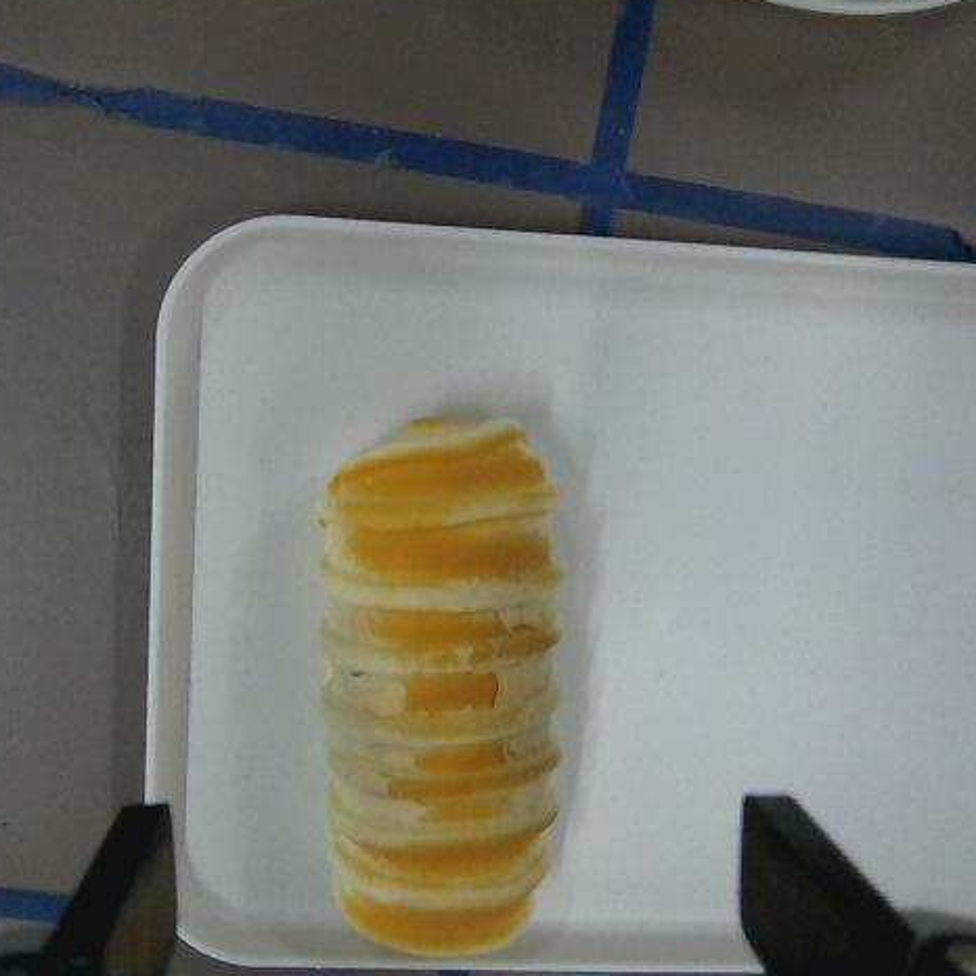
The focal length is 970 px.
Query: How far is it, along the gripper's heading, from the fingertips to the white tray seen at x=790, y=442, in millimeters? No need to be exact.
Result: 132
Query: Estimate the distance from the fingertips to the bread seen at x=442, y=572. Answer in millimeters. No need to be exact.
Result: 94
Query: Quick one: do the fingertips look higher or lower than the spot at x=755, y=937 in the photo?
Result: higher
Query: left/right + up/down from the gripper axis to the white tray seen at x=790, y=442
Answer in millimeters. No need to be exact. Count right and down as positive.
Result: (109, -56)
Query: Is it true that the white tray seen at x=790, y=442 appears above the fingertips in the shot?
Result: yes
